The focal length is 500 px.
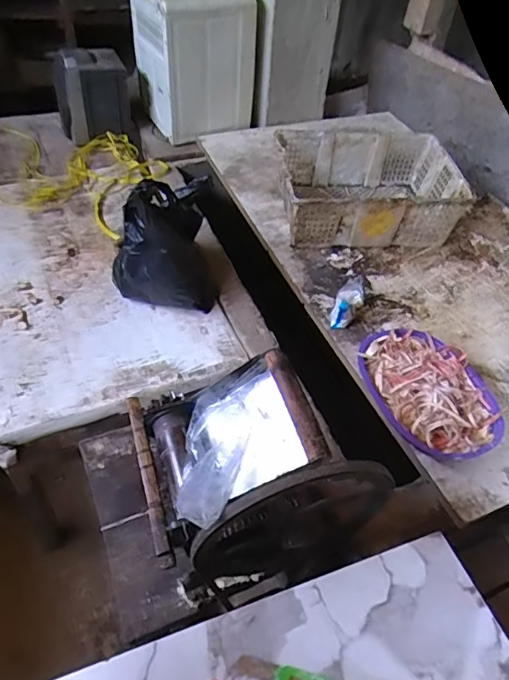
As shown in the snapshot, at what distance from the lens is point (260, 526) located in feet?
1.984

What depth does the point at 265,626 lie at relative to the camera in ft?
1.767

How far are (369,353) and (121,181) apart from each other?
3.243 ft

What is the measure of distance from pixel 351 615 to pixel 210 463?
0.230m

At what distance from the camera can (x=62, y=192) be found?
150.5 centimetres

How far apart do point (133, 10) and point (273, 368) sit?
148.2 cm

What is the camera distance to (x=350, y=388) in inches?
61.42

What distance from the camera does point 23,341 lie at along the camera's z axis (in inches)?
42.93

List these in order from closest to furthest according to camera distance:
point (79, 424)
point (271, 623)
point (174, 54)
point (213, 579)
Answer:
point (271, 623)
point (213, 579)
point (79, 424)
point (174, 54)

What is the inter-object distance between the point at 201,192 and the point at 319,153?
0.540m

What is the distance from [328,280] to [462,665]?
89.2cm

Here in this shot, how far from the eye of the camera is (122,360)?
3.523ft

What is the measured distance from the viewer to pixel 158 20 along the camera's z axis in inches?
58.65

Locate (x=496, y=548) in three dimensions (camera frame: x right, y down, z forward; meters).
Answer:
(0.482, 0.414, 1.001)

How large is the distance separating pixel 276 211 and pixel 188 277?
43.3 centimetres

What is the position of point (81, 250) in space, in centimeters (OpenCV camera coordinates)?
(-45.4, -23.4, 132.0)

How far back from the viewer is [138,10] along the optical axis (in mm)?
1582

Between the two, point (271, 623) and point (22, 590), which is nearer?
point (271, 623)

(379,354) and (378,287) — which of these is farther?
(378,287)

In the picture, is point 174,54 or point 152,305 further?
point 174,54

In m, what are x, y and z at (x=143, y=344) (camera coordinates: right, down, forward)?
(-0.245, 0.009, 1.107)

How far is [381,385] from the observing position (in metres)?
0.969

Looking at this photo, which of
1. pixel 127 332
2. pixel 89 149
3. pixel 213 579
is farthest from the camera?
pixel 89 149
